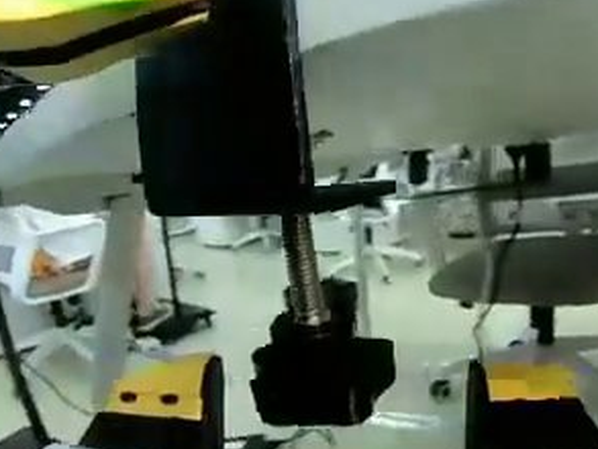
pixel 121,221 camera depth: 25 in.
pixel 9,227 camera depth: 50 in.
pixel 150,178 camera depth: 4 in.
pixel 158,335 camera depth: 74 in.
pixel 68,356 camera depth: 67 in.
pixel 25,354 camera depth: 60 in.
